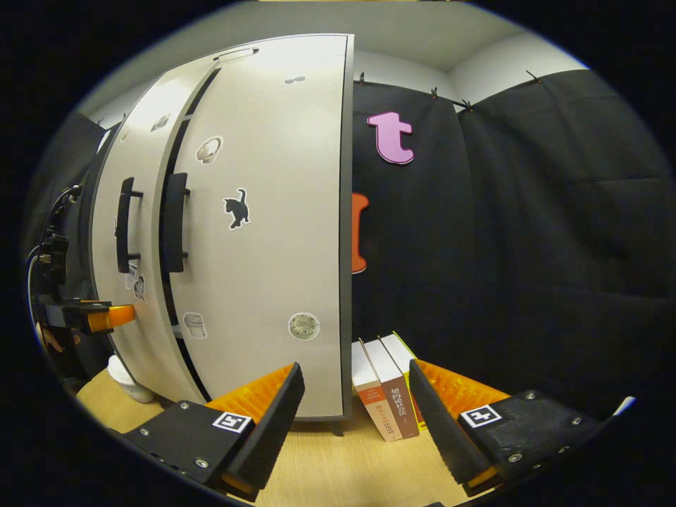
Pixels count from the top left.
closer one? point (169, 230) / point (396, 120) Point (169, 230) is nearer.
Looking at this photo, what's the depth of the white shoe cabinet @ (265, 232)? It's 28.1 centimeters away.
Depth to point (460, 106), please. 84.1 centimeters.
